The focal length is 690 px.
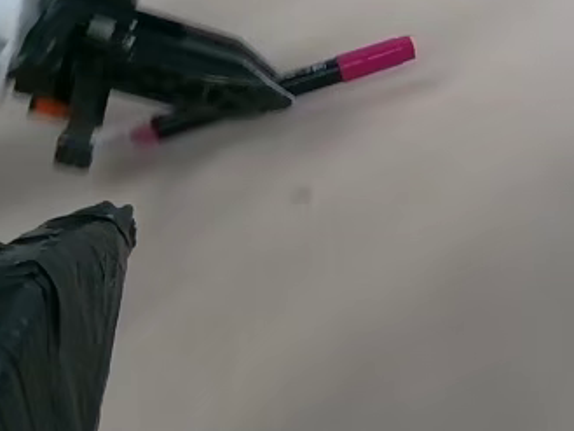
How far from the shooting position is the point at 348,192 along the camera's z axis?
247 millimetres

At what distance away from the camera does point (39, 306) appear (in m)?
0.069

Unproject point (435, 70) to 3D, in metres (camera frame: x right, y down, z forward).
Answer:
(0.064, -0.062, 0.292)

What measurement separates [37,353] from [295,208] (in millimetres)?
180

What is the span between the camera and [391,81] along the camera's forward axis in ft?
0.957

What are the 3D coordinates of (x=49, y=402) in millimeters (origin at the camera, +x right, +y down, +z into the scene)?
(-24, 19, 70)

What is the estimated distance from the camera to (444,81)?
0.939 feet

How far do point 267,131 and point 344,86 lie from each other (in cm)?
4.3

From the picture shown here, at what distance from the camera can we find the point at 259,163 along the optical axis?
26.5 cm

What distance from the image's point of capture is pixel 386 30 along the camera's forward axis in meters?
0.321

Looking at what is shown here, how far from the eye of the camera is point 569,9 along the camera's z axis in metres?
0.315

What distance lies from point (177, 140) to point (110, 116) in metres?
0.038

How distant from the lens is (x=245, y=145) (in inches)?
10.78

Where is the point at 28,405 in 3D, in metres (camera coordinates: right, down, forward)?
(-0.024, 0.018, 0.065)

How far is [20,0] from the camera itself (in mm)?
224

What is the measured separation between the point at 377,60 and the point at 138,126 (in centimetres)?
10.4

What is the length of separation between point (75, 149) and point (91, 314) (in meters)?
0.173
